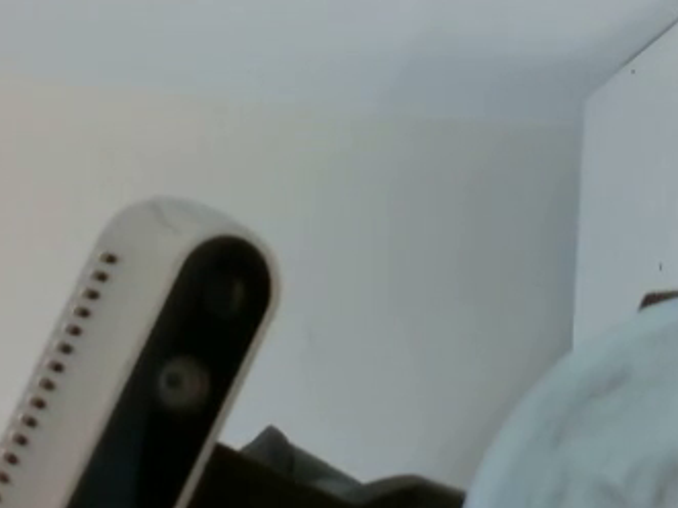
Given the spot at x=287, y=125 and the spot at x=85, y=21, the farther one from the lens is the spot at x=287, y=125.
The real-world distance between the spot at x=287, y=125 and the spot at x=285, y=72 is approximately 0.09 metres.
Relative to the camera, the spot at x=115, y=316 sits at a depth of 0.20 metres.
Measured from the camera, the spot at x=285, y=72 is 1.23 metres away.
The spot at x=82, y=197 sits 1.21 metres from the camera.
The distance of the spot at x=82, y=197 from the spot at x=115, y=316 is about 1.03 metres.
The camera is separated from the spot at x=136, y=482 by 0.20 metres.
